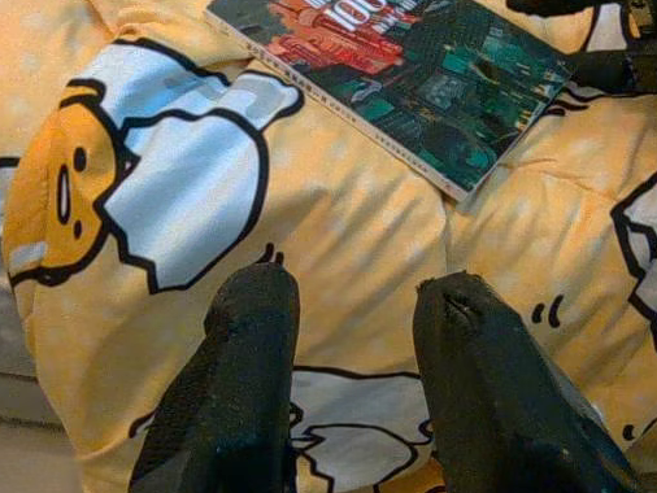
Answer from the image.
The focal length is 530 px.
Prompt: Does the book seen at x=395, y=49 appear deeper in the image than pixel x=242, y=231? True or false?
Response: true

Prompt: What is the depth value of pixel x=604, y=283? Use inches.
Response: 12 inches

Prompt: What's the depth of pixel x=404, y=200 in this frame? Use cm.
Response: 29 centimetres

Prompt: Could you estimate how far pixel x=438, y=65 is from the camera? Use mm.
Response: 328 millimetres

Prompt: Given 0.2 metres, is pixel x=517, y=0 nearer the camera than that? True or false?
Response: false

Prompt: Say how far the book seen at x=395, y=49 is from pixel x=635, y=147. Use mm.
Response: 151 millimetres

